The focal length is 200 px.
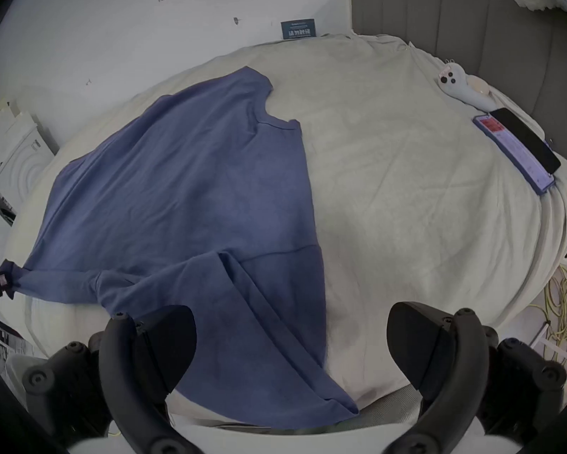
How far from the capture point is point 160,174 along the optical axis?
231mm

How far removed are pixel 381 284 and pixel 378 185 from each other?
0.287 feet

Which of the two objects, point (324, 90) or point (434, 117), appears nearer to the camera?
point (434, 117)

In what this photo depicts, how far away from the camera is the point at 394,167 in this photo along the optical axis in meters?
0.172

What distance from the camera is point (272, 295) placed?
141 millimetres

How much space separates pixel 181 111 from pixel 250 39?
87.6 centimetres

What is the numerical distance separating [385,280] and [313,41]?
2.813ft

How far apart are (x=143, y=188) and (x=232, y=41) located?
3.387 feet

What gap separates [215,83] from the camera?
1.071ft

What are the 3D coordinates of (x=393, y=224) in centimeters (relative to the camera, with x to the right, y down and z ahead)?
(8.8, -0.1, 14.6)

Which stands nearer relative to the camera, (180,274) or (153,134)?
(180,274)

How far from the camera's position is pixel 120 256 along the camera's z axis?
0.578 feet

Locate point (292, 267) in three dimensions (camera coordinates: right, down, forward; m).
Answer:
(0.006, 0.030, 0.148)

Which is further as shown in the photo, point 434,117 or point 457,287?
point 434,117

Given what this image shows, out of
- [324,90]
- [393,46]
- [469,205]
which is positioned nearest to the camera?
[469,205]

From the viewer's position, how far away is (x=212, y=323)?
134 mm

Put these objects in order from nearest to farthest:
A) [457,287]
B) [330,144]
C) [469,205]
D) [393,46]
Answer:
[457,287] < [469,205] < [330,144] < [393,46]

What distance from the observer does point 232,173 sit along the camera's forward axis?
204mm

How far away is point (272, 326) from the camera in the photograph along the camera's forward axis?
12.9 centimetres

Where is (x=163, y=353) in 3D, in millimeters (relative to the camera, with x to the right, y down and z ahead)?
(-48, 51, 61)

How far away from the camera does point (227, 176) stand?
0.669ft

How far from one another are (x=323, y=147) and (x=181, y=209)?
163 mm

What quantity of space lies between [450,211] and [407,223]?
1.90 inches
